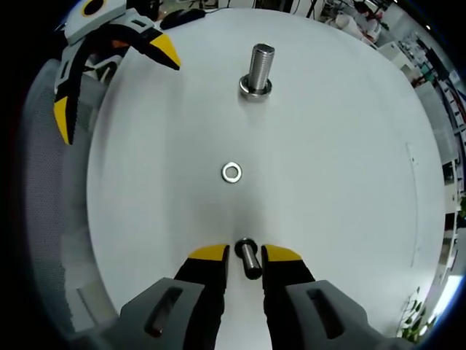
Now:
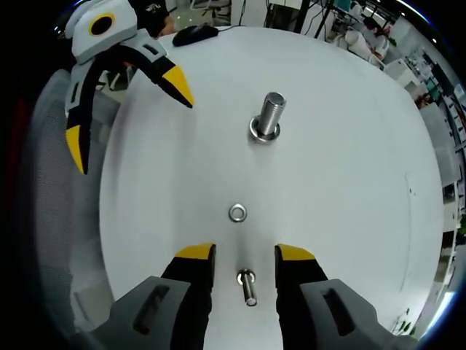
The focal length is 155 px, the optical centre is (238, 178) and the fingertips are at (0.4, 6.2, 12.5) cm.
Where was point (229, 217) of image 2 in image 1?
[223, 178]
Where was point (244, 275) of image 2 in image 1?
[243, 245]
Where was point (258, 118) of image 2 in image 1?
[247, 76]
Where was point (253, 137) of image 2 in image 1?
[244, 94]
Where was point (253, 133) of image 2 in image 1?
[244, 89]
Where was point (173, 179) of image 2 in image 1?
[161, 144]
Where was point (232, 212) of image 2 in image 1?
[225, 172]
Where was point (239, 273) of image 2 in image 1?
[237, 243]
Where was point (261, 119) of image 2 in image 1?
[251, 74]
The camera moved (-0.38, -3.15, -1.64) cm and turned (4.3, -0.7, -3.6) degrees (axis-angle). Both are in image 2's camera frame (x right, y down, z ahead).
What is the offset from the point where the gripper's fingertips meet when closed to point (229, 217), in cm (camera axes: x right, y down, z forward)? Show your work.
In image 1: (223, 178)
Lens distortion: small
With the camera's turn undone = (223, 178) rotated by (-4.3, 0.7, 3.6) degrees = (225, 189)
Disparity in y = 189 − 217 = -28 px
Pixels from centre = 189 − 178 = 11 px
Depth = (focal length × move down − pixels from centre × move ahead) ÷ disparity = (155 × (-3.15) − 11 × (-1.64)) ÷ (-28) = (-488.25 − (-18.04)) ÷ (-28) = -470.21 ÷ (-28) = 16.8 cm
Right of the camera = (x − centre x) × depth ÷ focal length = (229 − 238) × 16.8 ÷ 155 = -1.0 cm
Down from the camera = (y − centre y) × depth ÷ focal length = (217 − 178) × 16.8 ÷ 155 = 4.2 cm
Offset = (right, down, depth) − fingertips = (-1.0, 4.2, 16.8) − (0.4, 6.2, 12.5) = (-1.4, -2.0, 4.3) cm
Would the fingertips close on that exact spot? no
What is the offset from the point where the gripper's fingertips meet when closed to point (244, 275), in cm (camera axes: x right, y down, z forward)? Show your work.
In image 1: (243, 245)
Lens distortion: too large to triangulate
Depth by eye ≈ 13.7 cm
Right of the camera ≈ 0.6 cm
Down from the camera ≈ 10.0 cm
Offset = (right, down, depth) − fingertips = (0.6, 10.0, 13.7) − (0.4, 6.2, 12.5) = (0.2, 3.8, 1.2) cm
Would the fingertips close on that exact spot? no
